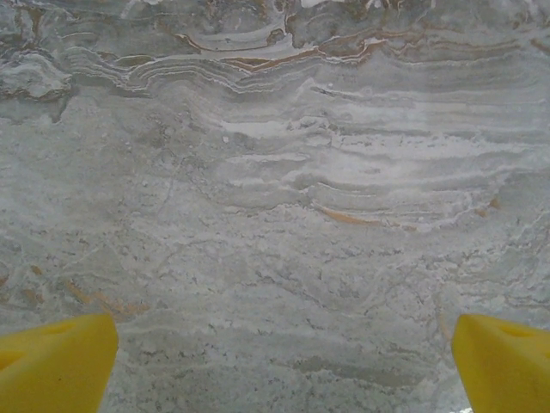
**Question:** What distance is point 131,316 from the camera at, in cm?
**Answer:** Close to 12.4 centimeters.

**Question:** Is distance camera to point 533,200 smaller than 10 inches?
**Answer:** Yes

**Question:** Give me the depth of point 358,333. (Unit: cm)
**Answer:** Approximately 12.6 centimeters.

